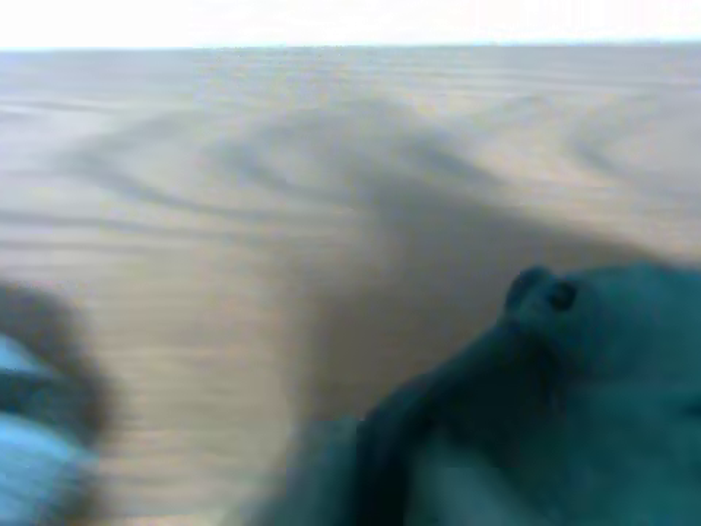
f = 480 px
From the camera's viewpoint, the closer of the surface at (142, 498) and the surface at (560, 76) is the surface at (142, 498).
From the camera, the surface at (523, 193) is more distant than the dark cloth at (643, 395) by 0.050 m.
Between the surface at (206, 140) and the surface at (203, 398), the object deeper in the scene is the surface at (206, 140).
